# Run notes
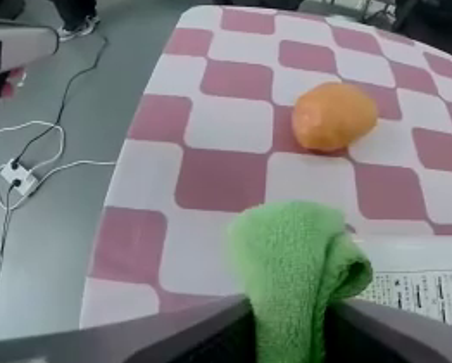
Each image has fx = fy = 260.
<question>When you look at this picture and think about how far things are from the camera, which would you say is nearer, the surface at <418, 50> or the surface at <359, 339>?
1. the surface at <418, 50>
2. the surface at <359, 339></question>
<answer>2. the surface at <359, 339></answer>
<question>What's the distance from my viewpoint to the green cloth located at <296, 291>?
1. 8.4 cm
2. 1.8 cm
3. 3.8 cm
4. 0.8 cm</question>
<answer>1. 8.4 cm</answer>
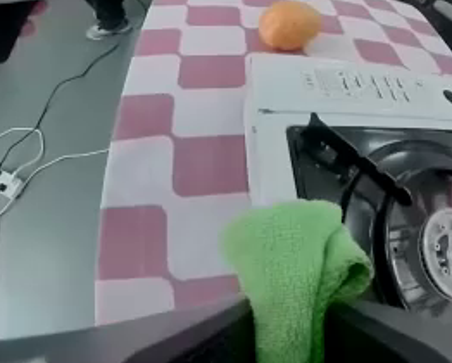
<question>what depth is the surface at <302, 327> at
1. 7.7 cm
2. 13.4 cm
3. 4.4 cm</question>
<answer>1. 7.7 cm</answer>
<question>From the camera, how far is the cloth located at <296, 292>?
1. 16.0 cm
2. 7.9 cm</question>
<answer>2. 7.9 cm</answer>
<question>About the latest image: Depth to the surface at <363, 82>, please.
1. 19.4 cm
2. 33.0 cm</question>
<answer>1. 19.4 cm</answer>
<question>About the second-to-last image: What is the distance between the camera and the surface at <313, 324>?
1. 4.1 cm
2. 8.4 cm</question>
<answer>2. 8.4 cm</answer>
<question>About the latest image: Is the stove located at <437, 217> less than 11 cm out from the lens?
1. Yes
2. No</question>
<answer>2. No</answer>
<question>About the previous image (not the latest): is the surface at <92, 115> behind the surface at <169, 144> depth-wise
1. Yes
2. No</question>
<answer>1. Yes</answer>
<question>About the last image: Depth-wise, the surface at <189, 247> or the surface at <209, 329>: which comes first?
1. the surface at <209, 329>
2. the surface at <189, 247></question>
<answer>1. the surface at <209, 329></answer>
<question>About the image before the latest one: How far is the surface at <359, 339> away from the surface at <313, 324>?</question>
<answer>1.8 cm</answer>
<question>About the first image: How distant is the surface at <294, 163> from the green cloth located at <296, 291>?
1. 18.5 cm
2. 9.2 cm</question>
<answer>1. 18.5 cm</answer>
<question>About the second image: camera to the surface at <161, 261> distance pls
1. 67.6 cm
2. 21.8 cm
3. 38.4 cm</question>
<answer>2. 21.8 cm</answer>
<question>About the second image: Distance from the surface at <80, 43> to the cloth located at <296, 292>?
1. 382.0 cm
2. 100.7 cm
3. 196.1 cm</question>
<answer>3. 196.1 cm</answer>
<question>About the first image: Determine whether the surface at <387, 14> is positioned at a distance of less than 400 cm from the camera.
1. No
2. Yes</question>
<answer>2. Yes</answer>
